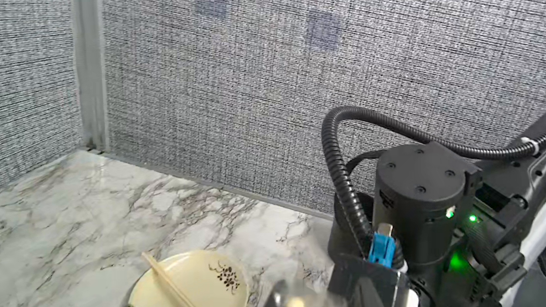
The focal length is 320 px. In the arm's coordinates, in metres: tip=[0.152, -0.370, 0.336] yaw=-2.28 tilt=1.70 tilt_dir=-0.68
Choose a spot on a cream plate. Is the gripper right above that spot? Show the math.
Cream plate: pixel (195, 277)
Going straight down, the gripper lands: below the image
Gap right in the image ≈ -0.126 m
Gap up in the image ≈ 0.295 m
Image right, in the arm's axes = (cos(yaw), sin(yaw)) = (cos(-2.28), sin(-2.28)) = (-0.651, -0.759)
Image up, in the arm's axes = (-sin(yaw), cos(yaw)) = (0.759, -0.651)
Move = gap right × image right + gap up × image up = -0.126 × (-0.651, -0.759) + 0.295 × (0.759, -0.651) = (0.306, -0.096) m
New position = tip + move = (0.152, -0.370) + (0.306, -0.096) = (0.458, -0.466) m
Length of the move = √(0.306² + (-0.096)²) = 0.321 m
Lined up (within 0.02 m)? 0.321 ≥ 0.02, so no
